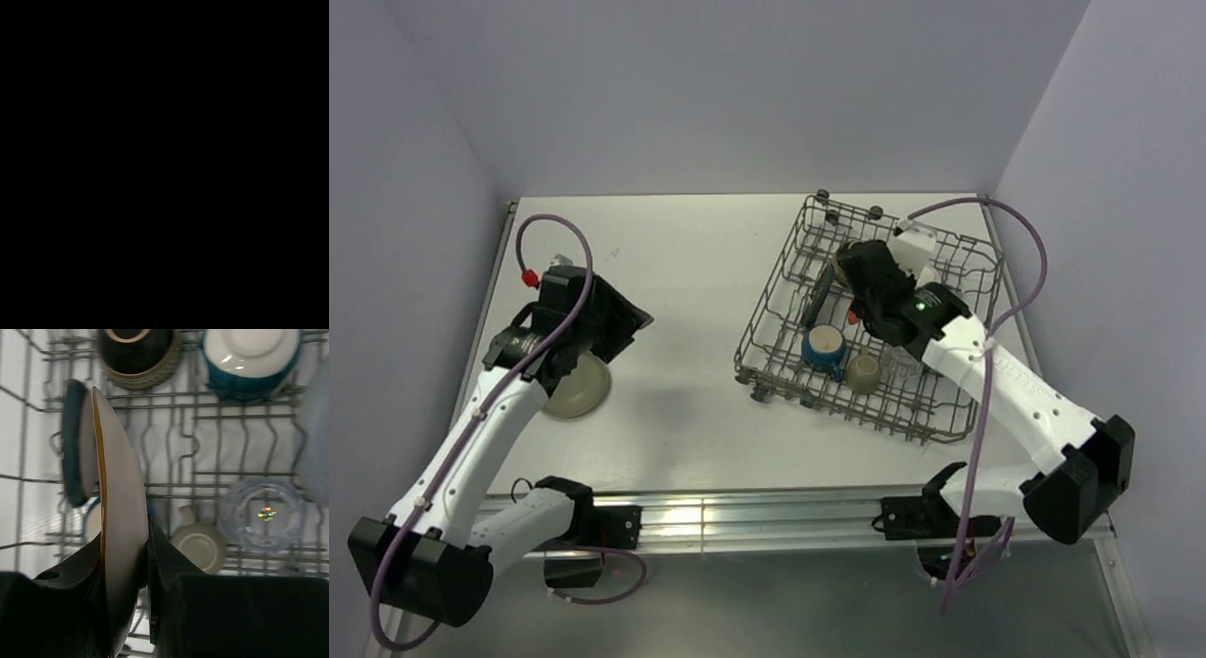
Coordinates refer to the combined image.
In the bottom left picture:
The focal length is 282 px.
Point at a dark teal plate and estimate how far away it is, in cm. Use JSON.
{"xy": [75, 456], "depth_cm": 25.5}
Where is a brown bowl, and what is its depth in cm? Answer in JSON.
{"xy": [137, 341], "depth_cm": 30.5}
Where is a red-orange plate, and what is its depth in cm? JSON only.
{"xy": [119, 499], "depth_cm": 10.4}
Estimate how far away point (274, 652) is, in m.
0.03
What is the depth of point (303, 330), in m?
0.34
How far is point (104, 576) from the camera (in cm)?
8.2
